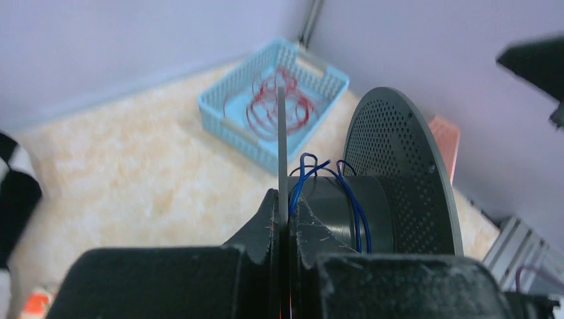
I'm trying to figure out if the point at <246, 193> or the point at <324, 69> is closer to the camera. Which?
the point at <246, 193>
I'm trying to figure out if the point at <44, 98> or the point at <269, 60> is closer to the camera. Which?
the point at <44, 98>
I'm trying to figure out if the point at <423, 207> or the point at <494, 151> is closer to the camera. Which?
the point at <423, 207>
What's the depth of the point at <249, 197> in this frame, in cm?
53.7 cm
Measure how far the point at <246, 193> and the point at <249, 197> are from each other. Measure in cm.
1.0 cm
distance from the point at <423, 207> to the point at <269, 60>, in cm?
65.1 cm
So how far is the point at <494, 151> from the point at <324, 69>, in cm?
42.2 cm
